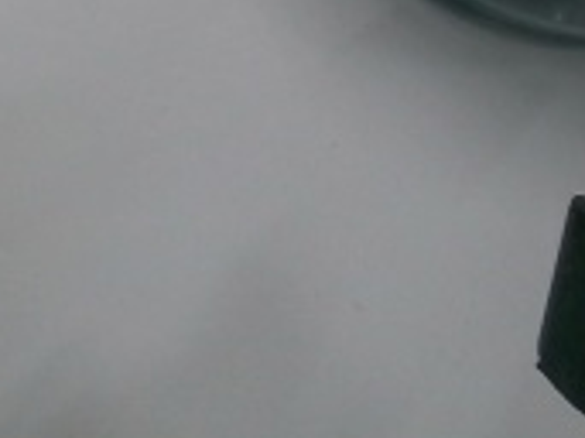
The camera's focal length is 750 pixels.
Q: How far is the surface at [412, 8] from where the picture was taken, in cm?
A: Roughly 24.0 cm.
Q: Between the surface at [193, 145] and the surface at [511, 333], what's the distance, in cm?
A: Roughly 8.4 cm.
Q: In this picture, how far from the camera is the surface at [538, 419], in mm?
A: I'd estimate 165 mm.
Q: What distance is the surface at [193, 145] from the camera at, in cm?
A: 17.8 cm from the camera.
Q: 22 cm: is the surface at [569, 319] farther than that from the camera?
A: no
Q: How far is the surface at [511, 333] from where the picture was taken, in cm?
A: Around 17.6 cm.
